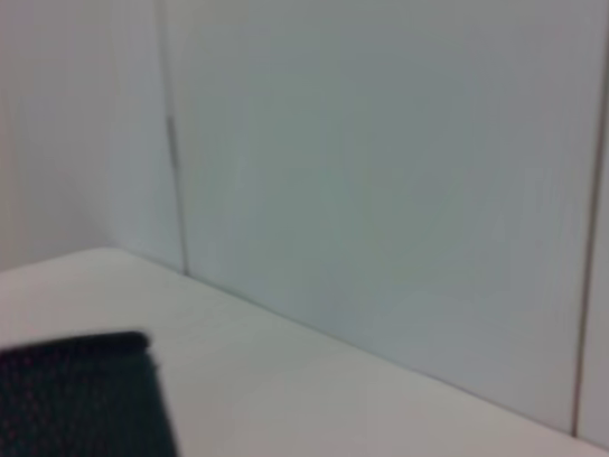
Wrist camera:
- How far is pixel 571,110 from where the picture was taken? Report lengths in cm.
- 33.4 centimeters.
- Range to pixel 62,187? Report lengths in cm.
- 78.4 centimeters.
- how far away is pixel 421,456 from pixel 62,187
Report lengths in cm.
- 55.6 centimeters.
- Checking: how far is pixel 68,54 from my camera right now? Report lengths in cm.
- 69.2 centimeters.
